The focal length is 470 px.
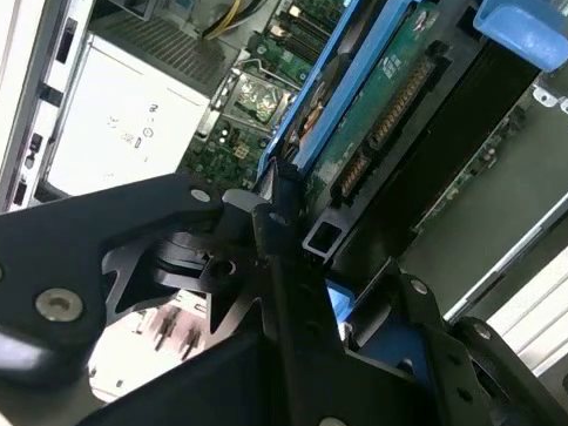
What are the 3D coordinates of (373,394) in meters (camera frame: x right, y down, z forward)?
(0.015, 0.031, 0.077)

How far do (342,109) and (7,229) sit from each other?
0.103m

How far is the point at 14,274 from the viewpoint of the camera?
69mm

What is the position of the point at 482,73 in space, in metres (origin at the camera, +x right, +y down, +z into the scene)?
(0.046, -0.032, 0.108)

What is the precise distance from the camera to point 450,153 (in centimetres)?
11.7

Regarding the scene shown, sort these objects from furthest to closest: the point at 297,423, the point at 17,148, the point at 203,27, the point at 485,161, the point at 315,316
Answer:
1. the point at 485,161
2. the point at 203,27
3. the point at 17,148
4. the point at 315,316
5. the point at 297,423

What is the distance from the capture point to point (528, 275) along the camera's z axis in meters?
0.328

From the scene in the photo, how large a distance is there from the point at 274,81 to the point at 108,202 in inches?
13.74

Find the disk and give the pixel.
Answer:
(389, 96)

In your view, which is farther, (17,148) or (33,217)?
(17,148)

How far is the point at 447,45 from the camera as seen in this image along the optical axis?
0.354 feet

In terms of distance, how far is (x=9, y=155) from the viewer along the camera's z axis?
0.303 meters

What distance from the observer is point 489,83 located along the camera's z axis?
109 millimetres

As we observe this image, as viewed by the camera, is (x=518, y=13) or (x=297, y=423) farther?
(x=518, y=13)

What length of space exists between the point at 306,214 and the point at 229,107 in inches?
11.86

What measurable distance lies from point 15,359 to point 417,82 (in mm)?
99

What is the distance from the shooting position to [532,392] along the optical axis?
9.9cm

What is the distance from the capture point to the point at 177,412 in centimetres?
6.3
